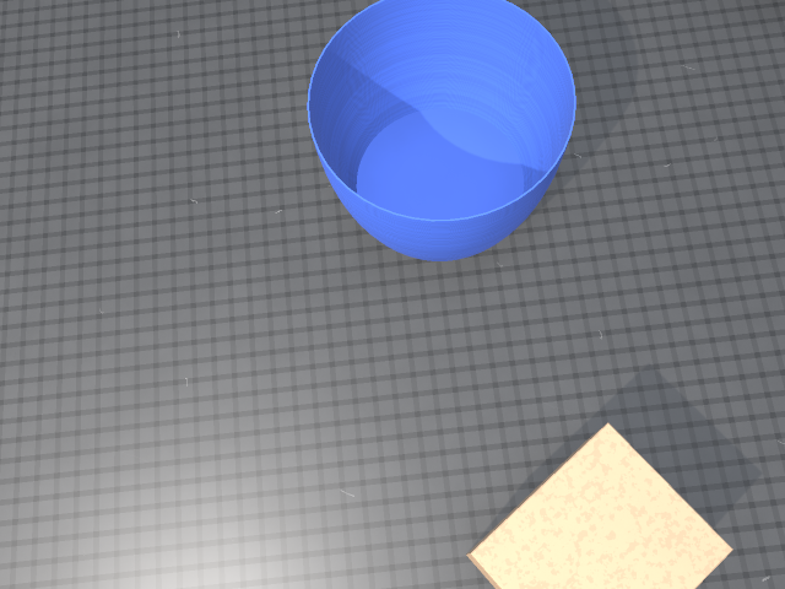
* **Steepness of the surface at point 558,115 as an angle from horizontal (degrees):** 85
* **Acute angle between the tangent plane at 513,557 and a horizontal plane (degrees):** 0
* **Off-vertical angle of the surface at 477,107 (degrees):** 19
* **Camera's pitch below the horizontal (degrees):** 71
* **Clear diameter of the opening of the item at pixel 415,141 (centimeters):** 18.1
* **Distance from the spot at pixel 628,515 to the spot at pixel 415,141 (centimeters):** 35.0
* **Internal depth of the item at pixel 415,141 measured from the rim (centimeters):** 12.8
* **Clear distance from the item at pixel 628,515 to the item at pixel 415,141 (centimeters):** 15.0
